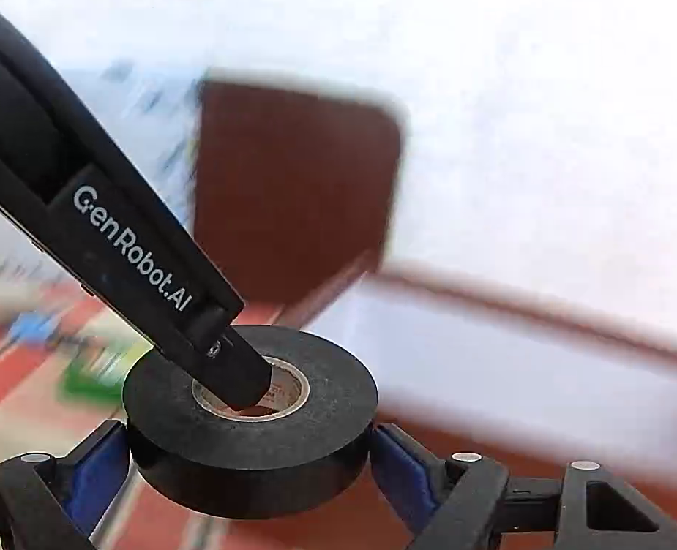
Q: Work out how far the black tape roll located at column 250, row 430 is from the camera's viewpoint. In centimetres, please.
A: 11.2
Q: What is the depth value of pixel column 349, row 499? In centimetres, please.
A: 22.6
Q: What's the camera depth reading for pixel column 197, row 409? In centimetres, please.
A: 11.6
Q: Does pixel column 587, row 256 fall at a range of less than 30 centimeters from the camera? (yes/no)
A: No
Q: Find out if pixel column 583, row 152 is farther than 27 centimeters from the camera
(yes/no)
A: Yes
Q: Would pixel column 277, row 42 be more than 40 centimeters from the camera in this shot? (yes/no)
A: Yes
